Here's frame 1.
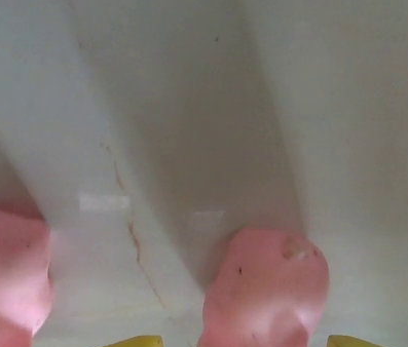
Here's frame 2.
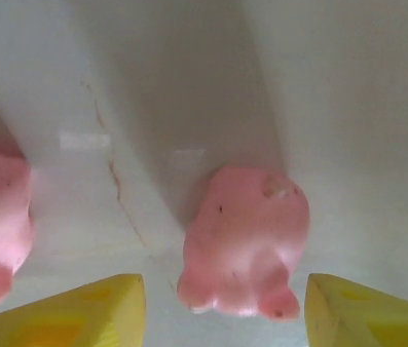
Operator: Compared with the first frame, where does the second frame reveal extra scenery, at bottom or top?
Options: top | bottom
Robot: bottom
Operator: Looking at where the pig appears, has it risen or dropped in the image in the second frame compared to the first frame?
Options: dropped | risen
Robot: risen
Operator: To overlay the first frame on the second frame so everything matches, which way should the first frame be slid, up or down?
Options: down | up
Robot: up
